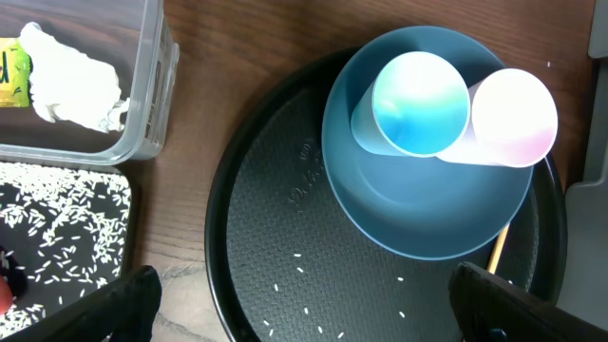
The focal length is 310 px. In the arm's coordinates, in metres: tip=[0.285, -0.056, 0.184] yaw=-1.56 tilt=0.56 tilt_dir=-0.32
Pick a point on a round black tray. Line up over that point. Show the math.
Round black tray: pixel (277, 218)
Going straight down, the gripper lands at: (263, 221)
Offset right in the image ≈ 0.014 m
Offset up in the image ≈ 0.003 m
Image right, in the arm's axes = (cos(yaw), sin(yaw)) = (cos(-1.56), sin(-1.56)) = (0.011, -1.000)
Image up, in the arm's axes = (-sin(yaw), cos(yaw)) = (1.000, 0.011)
Move = offset right × image right + offset up × image up = 0.014 × (0.011, -1.000) + 0.003 × (1.000, 0.011) = (0.003, -0.014) m
Goal = tip + move = (0.285, -0.056) + (0.003, -0.014) = (0.288, -0.070) m
Distance to move = √(0.003² + (-0.014)²) = 0.014 m
Lined up to begin with (within 0.02 m)? 0.014 < 0.02, so yes
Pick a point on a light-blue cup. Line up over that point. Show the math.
Light-blue cup: pixel (412, 109)
Going straight down, the gripper lands at: (263, 221)
Offset right in the image ≈ 0.123 m
Offset up in the image ≈ 0.100 m
Image right, in the arm's axes = (cos(yaw), sin(yaw)) = (cos(-1.56), sin(-1.56)) = (0.011, -1.000)
Image up, in the arm's axes = (-sin(yaw), cos(yaw)) = (1.000, 0.011)
Move = offset right × image right + offset up × image up = 0.123 × (0.011, -1.000) + 0.100 × (1.000, 0.011) = (0.101, -0.122) m
Goal = tip + move = (0.285, -0.056) + (0.101, -0.122) = (0.386, -0.178) m
Distance to move = √(0.101² + (-0.122)²) = 0.158 m
Lined up to begin with (within 0.02 m)? 0.158 ≥ 0.02, so no
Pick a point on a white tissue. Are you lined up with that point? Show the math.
White tissue: pixel (74, 90)
Going straight down, the gripper lands at: (263, 221)
Offset right in the image ≈ -0.147 m
Offset up in the image ≈ 0.103 m
Image right, in the arm's axes = (cos(yaw), sin(yaw)) = (cos(-1.56), sin(-1.56)) = (0.011, -1.000)
Image up, in the arm's axes = (-sin(yaw), cos(yaw)) = (1.000, 0.011)
Move = offset right × image right + offset up × image up = -0.147 × (0.011, -1.000) + 0.103 × (1.000, 0.011) = (0.101, 0.148) m
Goal = tip + move = (0.285, -0.056) + (0.101, 0.148) = (0.386, 0.092) m
Distance to move = √(0.101² + 0.148²) = 0.179 m
Lined up (within 0.02 m)? 0.179 ≥ 0.02, so no
